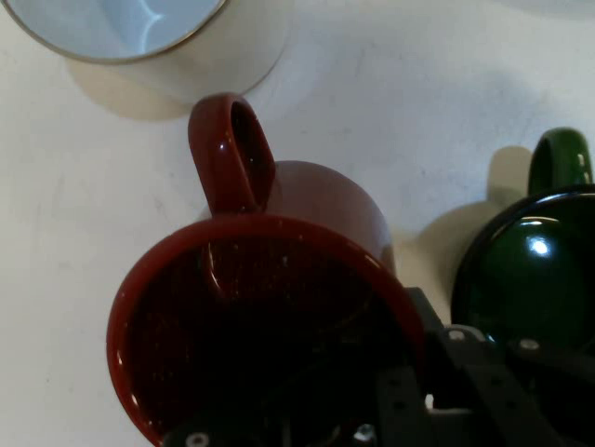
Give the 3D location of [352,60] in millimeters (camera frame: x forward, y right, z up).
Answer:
(287, 28, 82)

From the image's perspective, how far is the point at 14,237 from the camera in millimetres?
322

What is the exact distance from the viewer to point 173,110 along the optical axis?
0.304m

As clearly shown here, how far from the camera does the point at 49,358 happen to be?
31.9cm

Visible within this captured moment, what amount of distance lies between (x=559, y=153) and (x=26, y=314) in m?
0.285

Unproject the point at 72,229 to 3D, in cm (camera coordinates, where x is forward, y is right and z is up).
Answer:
(31.5, -12.6, -0.4)

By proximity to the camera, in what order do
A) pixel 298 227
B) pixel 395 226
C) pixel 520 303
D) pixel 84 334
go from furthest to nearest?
pixel 84 334 > pixel 395 226 > pixel 520 303 > pixel 298 227

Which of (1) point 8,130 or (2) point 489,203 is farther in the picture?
(1) point 8,130

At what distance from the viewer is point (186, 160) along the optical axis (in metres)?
0.303

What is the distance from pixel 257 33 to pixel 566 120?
15.1 centimetres

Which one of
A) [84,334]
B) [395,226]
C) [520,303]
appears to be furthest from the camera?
[84,334]

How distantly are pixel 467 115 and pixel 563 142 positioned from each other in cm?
6.7

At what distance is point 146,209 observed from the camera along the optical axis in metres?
0.308

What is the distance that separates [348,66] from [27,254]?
0.206 m

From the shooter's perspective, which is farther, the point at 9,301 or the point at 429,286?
the point at 9,301

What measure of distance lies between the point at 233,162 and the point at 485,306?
0.161 metres

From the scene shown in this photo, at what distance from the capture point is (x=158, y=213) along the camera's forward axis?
1.005ft

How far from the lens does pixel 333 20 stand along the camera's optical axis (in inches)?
11.36

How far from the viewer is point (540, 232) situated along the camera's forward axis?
0.246 meters

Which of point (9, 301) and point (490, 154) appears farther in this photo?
point (9, 301)

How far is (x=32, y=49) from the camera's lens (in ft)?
1.046

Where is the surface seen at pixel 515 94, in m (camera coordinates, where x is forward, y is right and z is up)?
(0.274, 0.105, 0.062)

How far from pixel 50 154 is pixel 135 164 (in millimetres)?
50
